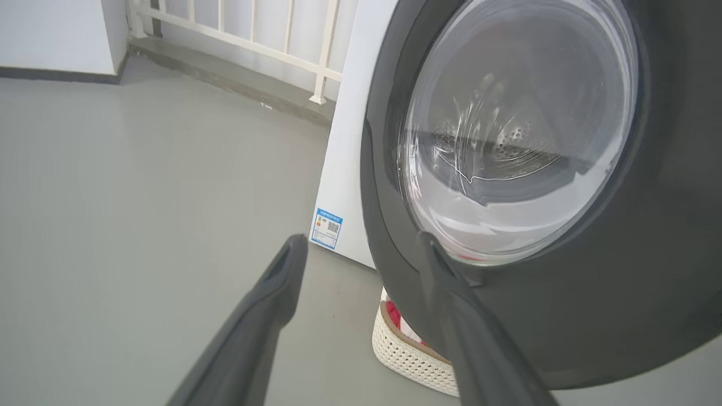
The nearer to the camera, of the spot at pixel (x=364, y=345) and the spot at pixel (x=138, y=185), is the spot at pixel (x=364, y=345).
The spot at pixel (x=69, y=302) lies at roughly 50.3 centimeters from the camera.
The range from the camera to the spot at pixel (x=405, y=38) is 40.9 centimeters.
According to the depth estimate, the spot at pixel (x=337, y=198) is 65.9 centimeters from the camera.
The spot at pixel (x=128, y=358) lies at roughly 46.6 centimeters from the camera.
